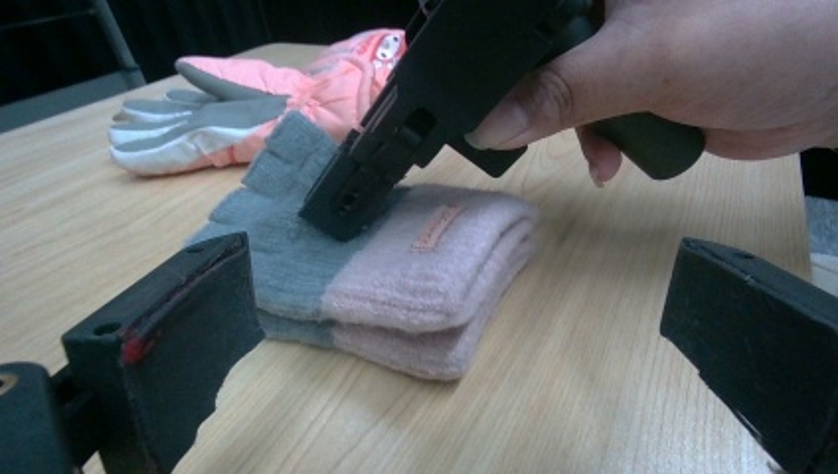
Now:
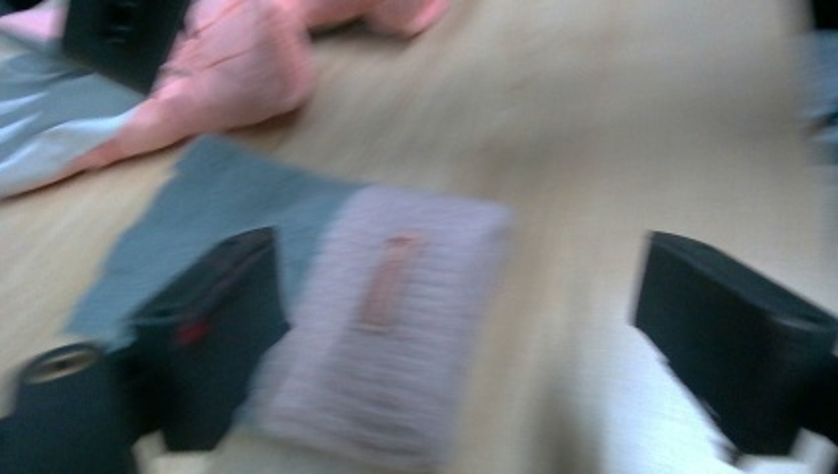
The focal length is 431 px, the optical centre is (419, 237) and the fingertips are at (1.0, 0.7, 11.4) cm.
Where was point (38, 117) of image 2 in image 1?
[186, 124]
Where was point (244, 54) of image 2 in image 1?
[348, 99]
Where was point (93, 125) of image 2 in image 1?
[225, 132]
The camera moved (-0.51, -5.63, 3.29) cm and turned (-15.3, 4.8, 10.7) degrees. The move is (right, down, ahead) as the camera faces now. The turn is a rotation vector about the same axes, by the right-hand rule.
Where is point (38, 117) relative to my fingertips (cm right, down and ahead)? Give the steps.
Match in image 1: (186, 124)
Lens distortion: small
Without the rotation = (186, 124) rotated by (15.3, -4.8, -10.7) degrees = (77, 38)
Parallax in y = 38 − 117 = -79 px
Pixels from centre = 38 − 237 = -199 px
Depth = (focal length × move down − pixels from centre × move ahead) / parallax = (431 × (-5.63) − (-199) × 3.29) / (-79) = (-2426.53 − (-654.71)) / (-79) = -1771.82 / (-79) = 22.4 cm
Right of the camera ≈ -20.0 cm
Down from the camera ≈ -6.3 cm
Offset = (right, down, depth) − fingertips = (-20.0, -6.3, 22.4) − (1.0, 0.7, 11.4) = (-21.0, -7.0, 11.0) cm
Would closing now pinch that exact spot? no
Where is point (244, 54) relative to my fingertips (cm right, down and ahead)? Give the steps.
Match in image 1: (348, 99)
Lens distortion: small
Without the rotation = (348, 99) rotated by (15.3, -4.8, -10.7) degrees = (258, -25)
Parallax in y = -25 − 54 = -79 px
Pixels from centre = -25 − 237 = -262 px
Depth = (focal length × move down − pixels from centre × move ahead) / parallax = (431 × (-5.63) − (-262) × 3.29) / (-79) = (-2426.53 − (-861.98)) / (-79) = -1564.55 / (-79) = 19.8 cm
Right of the camera ≈ -8.2 cm
Down from the camera ≈ -8.6 cm
Offset = (right, down, depth) − fingertips = (-8.2, -8.6, 19.8) − (1.0, 0.7, 11.4) = (-9.2, -9.3, 8.4) cm
Would closing now pinch that exact spot? no
